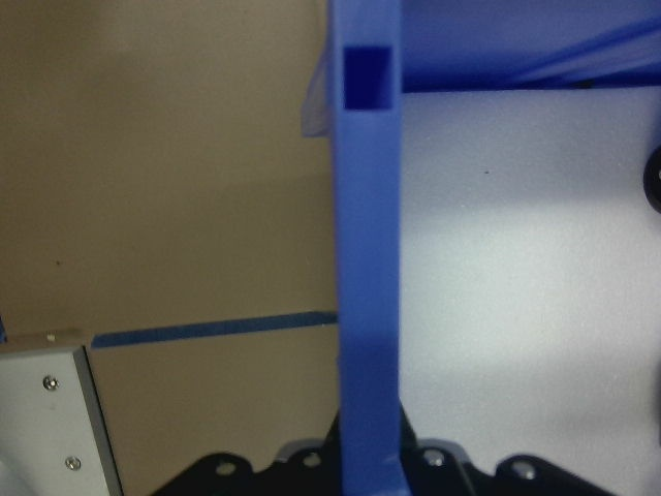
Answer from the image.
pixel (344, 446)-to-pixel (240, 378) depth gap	218 millimetres
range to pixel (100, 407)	332 millimetres
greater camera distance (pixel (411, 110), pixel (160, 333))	pixel (160, 333)
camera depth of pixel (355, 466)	105 millimetres
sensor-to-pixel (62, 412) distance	315 millimetres
